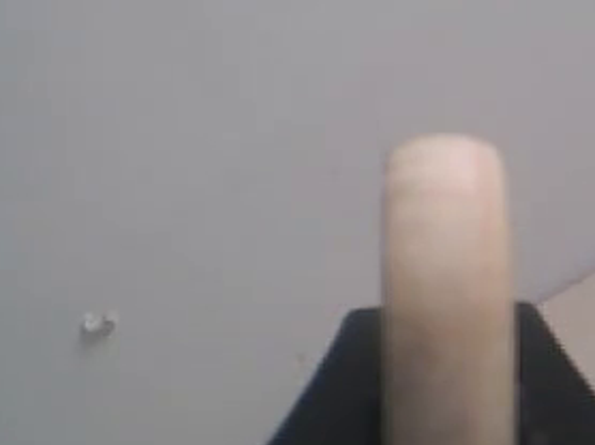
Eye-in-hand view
depth from camera for pixel (448, 396)
=> Approx. 0.088 m
does pixel (349, 345) sit closer to the lens than pixel (41, 137) does
Reply YES or NO.
=> YES
How far does pixel (433, 16) lie from the point of view of this shot?
=> Approx. 0.488 m
Tell me: pixel (37, 326) or pixel (277, 65), which is nearer the camera?
=> Pixel (277, 65)
what depth is pixel (170, 437) at
=> Approx. 0.662 m
